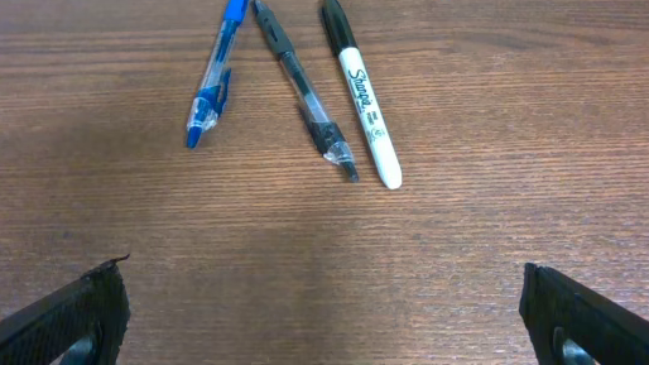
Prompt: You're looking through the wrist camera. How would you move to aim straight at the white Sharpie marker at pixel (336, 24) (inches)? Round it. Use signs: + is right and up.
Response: (0, 1)

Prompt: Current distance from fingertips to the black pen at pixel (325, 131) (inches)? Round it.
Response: 5

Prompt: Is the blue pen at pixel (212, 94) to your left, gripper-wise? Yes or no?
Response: Yes

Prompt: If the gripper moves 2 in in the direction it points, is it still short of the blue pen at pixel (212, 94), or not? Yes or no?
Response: Yes

